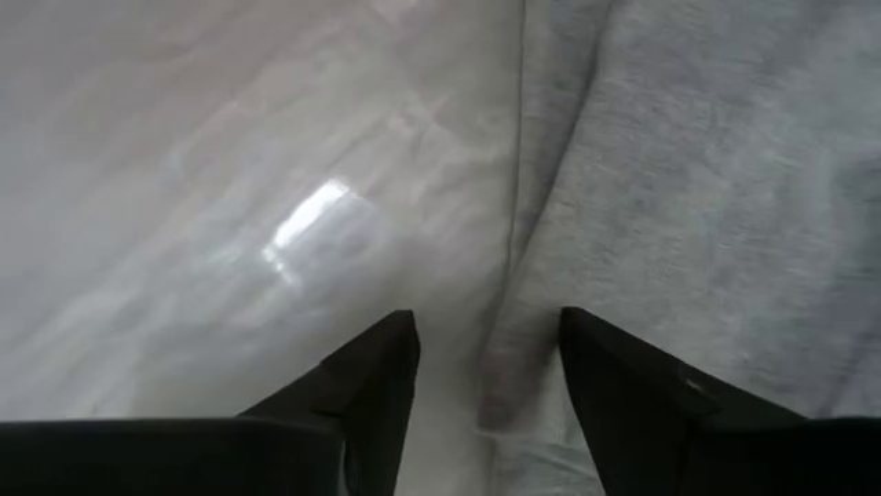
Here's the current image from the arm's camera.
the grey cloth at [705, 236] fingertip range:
7.5 centimeters
